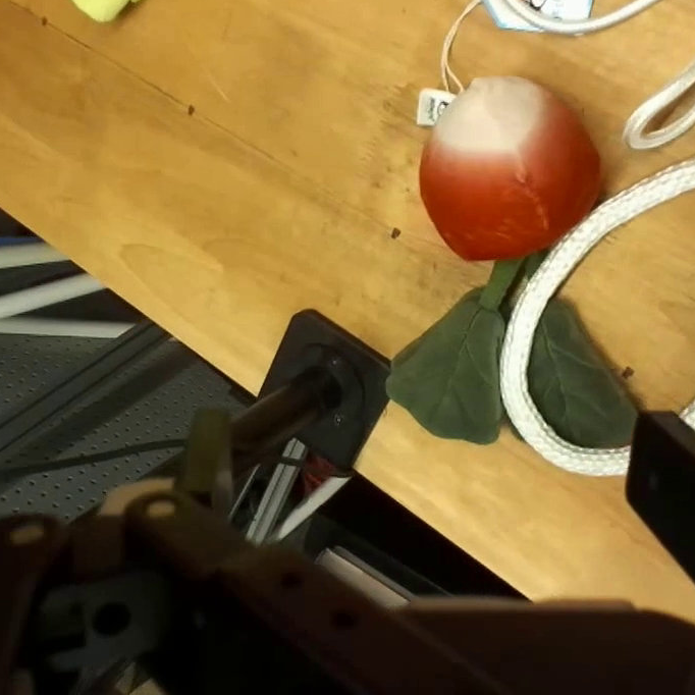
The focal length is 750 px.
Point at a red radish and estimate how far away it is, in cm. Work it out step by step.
Position in the image: (513, 161)
Opposite edges: (441, 235), (568, 108)
Size in pixels = sqrt((568 - 441)**2 + (235 - 108)**2) = 180 px
Physical size ~ 7.3 cm
Distance = focal length * physical size / size in pixels = 750 * 7.3 / 180 = 30.4 cm
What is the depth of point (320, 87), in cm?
41.5
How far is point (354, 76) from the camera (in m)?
0.403
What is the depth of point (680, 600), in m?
0.392
